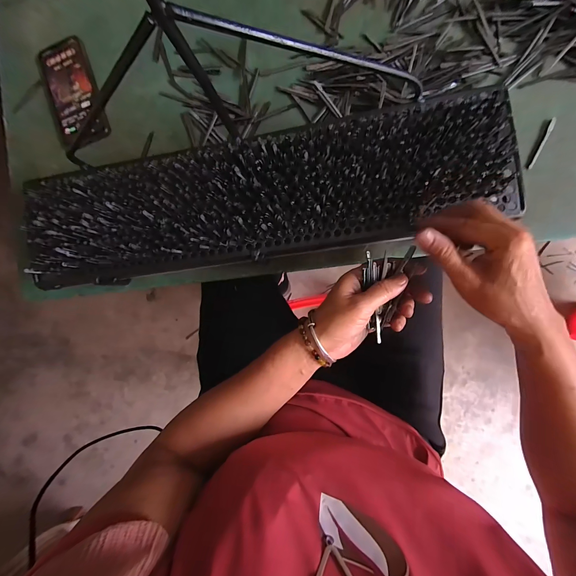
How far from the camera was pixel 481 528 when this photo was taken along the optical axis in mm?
204

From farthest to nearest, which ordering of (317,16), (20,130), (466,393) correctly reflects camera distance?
(466,393) > (20,130) > (317,16)

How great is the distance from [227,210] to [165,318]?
2.889ft

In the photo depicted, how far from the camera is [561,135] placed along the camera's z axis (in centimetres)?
33.1

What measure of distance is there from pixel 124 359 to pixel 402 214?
1177mm

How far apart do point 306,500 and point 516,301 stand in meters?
0.229

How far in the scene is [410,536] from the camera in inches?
7.78

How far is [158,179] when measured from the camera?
32.8cm

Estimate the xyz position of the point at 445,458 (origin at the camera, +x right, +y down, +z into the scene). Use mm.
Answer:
(563, 606, 966)

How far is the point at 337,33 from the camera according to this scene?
1.235 feet

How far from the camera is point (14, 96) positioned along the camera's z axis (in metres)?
0.450

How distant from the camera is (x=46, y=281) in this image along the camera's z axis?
1.263 feet

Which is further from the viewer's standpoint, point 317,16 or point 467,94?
point 317,16

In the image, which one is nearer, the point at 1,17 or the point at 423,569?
the point at 423,569

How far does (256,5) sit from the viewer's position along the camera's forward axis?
398mm

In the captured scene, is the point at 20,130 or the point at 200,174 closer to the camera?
the point at 200,174

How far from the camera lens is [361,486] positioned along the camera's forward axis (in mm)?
222

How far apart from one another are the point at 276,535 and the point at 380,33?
56.6 cm

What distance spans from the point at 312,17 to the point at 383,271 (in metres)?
0.387

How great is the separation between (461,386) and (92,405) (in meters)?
1.437

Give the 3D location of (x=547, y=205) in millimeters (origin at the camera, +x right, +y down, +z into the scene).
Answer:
(335, -106, 341)

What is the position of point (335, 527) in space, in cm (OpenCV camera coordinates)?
(3.6, 17.7, 20.4)

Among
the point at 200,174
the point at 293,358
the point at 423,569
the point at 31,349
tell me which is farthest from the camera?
the point at 31,349
